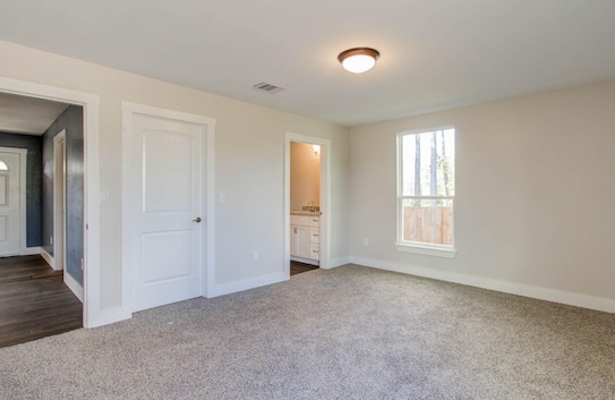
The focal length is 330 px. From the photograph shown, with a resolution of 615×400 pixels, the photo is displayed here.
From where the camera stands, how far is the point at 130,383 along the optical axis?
2.11 m

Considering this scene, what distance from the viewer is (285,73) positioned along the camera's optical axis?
3181 mm

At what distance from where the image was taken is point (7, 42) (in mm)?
2498

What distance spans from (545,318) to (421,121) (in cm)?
286

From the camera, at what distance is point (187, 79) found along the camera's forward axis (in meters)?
3.37

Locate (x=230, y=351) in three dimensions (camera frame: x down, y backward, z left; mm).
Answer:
(1162, -2541, 594)

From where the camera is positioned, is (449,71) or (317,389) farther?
(449,71)

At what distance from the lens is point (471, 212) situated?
4.45 m

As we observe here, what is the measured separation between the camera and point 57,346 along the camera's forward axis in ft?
8.52

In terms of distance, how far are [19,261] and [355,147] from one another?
20.7 feet

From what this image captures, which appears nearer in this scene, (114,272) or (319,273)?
(114,272)

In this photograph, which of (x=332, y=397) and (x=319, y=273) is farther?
(x=319, y=273)

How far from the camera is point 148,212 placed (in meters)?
3.46

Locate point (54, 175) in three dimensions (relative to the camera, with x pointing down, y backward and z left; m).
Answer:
(-0.41, -5.25, 4.10)

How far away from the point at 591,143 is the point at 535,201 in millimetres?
798

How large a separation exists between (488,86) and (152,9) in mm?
3333

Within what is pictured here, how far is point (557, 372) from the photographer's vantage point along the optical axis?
2316mm

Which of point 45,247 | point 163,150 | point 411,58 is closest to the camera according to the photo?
point 411,58

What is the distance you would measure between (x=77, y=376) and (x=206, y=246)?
183 cm

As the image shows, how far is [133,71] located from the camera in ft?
10.3

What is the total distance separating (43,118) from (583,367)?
7017mm

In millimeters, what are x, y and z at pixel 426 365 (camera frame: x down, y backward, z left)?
(1170, -2389, -840)

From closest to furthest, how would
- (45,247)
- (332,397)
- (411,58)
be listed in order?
(332,397), (411,58), (45,247)
